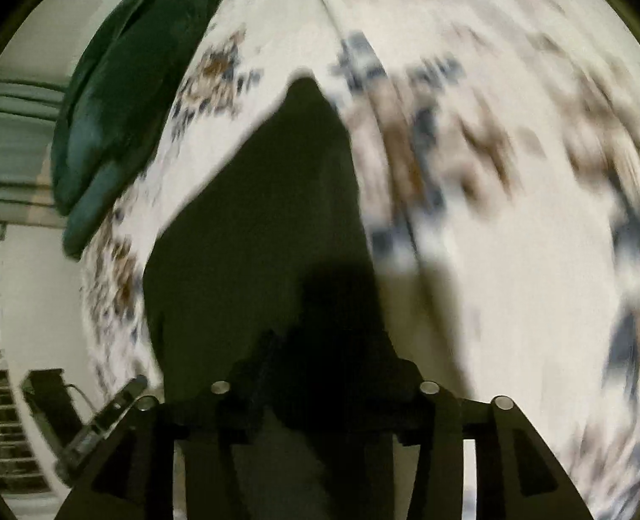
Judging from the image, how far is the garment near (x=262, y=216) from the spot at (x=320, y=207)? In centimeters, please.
Roughly 4.5 centimeters.
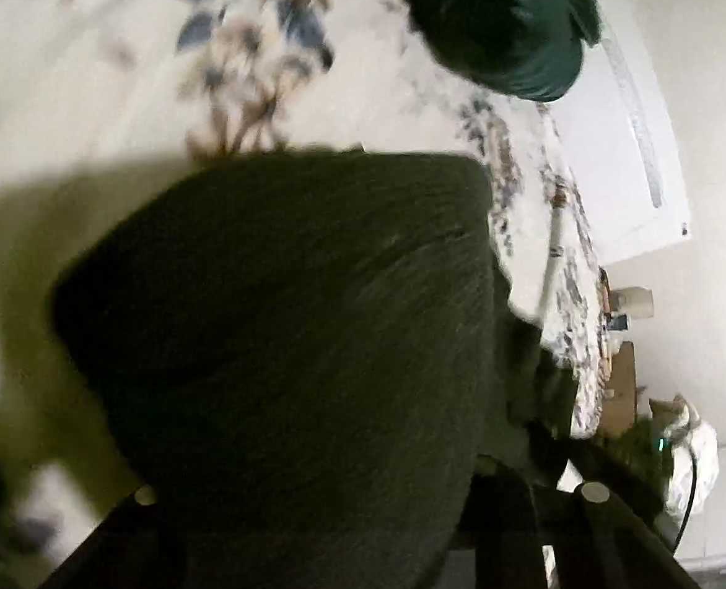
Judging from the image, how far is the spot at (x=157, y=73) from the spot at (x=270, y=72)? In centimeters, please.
Roughly 6.4 centimeters.
